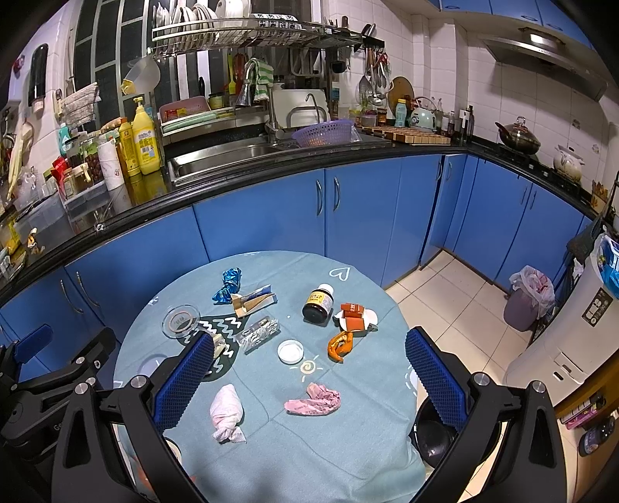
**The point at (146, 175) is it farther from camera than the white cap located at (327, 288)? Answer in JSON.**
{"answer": true}

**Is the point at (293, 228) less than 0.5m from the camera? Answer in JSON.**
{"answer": false}

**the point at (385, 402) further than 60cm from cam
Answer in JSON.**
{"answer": false}

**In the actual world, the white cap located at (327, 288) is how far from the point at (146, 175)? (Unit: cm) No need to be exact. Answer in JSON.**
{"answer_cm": 71}

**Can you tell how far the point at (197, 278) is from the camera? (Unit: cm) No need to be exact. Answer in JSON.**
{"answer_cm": 51}

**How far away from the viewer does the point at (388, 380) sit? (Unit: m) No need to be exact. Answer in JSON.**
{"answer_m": 0.31}

